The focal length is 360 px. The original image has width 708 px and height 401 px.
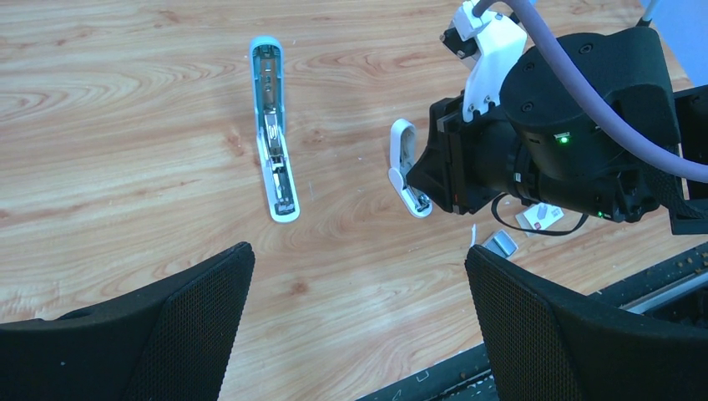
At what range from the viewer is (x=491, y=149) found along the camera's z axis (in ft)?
0.89

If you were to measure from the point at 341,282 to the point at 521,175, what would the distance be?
203 mm

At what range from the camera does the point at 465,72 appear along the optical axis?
507 millimetres

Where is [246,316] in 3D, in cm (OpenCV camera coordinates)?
(-10.7, 10.5, 33.8)

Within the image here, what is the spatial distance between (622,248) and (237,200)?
1.609 feet

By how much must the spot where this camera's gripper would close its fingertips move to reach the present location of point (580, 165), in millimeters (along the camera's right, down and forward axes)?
(118, -39, 42)

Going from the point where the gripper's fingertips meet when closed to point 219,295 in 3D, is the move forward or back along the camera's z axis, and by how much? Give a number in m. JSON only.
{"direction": "back", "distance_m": 0.036}

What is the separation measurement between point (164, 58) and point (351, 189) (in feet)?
0.84

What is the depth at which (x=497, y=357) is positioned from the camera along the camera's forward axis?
114 mm

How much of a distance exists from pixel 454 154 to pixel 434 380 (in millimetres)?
232

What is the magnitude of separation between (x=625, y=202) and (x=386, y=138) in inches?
10.66

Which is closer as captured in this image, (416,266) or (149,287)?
(149,287)

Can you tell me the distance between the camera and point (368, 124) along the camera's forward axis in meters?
0.44

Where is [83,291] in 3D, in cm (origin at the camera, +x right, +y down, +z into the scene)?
(-24.3, 7.7, 31.2)

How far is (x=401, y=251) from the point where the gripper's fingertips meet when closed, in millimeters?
254

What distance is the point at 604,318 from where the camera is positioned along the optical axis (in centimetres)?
7.2

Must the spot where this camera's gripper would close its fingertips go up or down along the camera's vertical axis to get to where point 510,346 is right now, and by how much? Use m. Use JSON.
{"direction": "down", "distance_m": 0.023}

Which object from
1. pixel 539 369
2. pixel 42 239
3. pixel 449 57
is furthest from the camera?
pixel 449 57

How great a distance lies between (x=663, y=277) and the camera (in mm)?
479

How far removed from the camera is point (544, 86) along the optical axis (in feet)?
0.59

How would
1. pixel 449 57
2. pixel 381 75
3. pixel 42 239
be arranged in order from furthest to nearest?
pixel 449 57 → pixel 381 75 → pixel 42 239

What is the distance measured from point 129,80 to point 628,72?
1.434 ft

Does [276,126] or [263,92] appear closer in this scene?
[263,92]

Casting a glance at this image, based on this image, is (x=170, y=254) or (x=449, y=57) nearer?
(x=170, y=254)

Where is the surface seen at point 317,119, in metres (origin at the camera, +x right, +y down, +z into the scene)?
(-0.050, -0.099, 0.424)

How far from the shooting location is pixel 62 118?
1.161 ft

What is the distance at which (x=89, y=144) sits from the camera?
353 mm
